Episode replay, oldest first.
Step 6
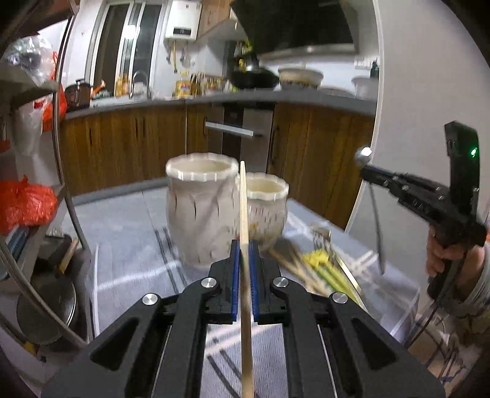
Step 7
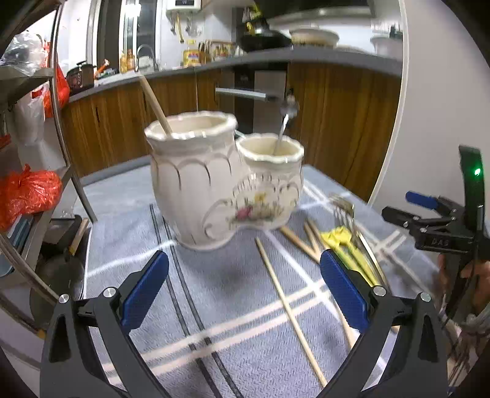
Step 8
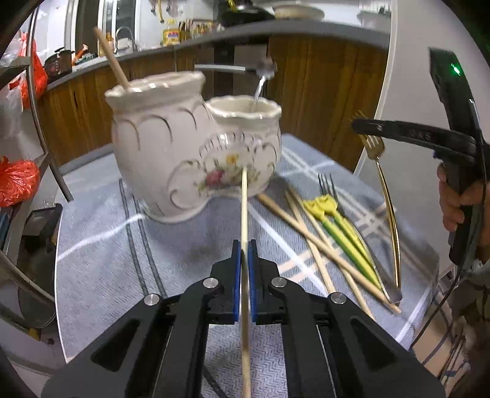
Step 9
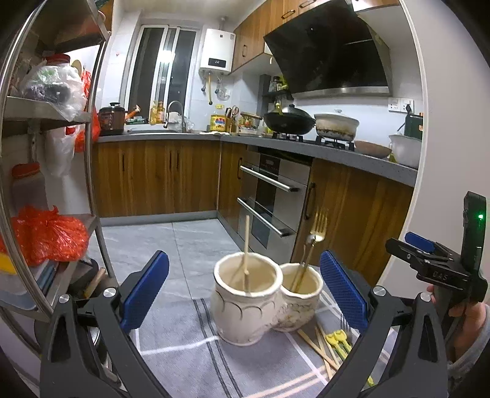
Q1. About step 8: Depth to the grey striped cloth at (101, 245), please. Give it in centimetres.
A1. about 14.9 cm

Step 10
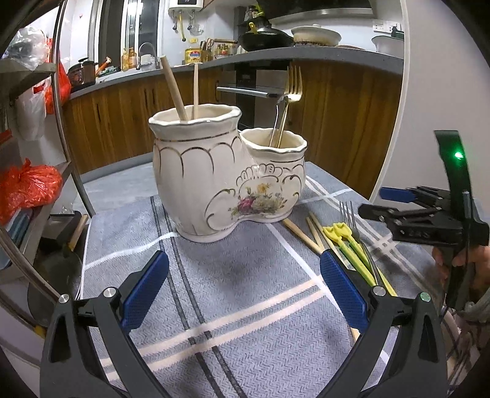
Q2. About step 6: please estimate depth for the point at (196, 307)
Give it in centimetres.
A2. about 6.3 cm

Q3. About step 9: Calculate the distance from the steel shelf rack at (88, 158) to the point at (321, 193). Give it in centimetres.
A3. about 90.9 cm

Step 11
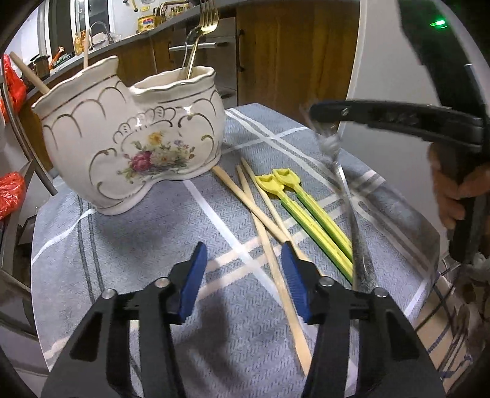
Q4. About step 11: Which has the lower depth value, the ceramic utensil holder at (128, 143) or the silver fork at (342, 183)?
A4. the ceramic utensil holder

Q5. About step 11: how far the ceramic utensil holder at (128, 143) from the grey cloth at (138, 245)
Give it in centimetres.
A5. about 8.1 cm

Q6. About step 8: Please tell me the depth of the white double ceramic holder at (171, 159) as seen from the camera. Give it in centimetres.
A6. about 12.8 cm

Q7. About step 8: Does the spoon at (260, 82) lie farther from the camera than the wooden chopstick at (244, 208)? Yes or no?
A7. yes

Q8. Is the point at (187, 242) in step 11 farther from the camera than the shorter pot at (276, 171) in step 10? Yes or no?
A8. no

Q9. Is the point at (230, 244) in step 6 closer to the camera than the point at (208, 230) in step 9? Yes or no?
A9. yes

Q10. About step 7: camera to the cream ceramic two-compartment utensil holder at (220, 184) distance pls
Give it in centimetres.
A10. about 15.5 cm

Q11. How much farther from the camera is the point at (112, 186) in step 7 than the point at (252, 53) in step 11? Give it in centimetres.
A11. 78.7 cm

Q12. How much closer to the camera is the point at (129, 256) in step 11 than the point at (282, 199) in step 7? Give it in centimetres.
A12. 6.8 cm

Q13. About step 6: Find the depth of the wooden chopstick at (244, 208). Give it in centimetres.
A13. about 15.0 cm

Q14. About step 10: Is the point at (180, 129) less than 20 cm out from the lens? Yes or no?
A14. yes

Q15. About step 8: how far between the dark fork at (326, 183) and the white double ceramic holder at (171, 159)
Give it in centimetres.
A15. about 20.5 cm

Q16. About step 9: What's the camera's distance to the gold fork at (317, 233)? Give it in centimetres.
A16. about 30.1 cm

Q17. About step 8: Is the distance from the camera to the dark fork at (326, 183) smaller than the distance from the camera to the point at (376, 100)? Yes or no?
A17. yes

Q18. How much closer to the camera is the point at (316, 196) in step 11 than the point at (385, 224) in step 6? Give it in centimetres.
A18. 14.7 cm

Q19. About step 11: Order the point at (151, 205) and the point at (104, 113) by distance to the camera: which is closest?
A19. the point at (104, 113)

